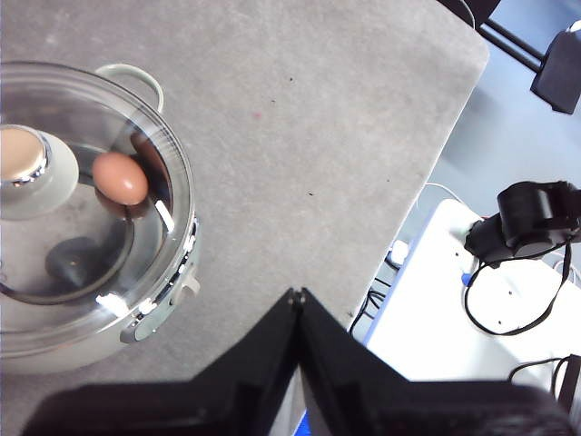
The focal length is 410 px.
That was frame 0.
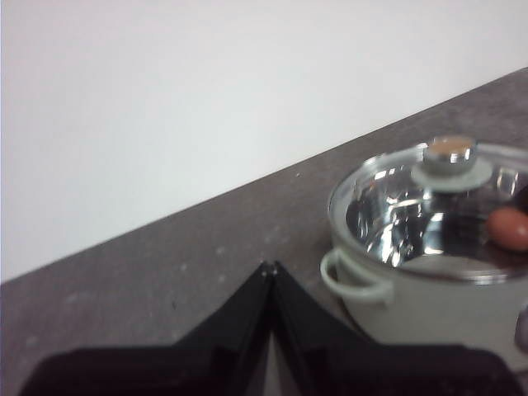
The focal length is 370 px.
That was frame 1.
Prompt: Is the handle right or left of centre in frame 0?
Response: left

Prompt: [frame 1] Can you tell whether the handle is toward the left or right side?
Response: right

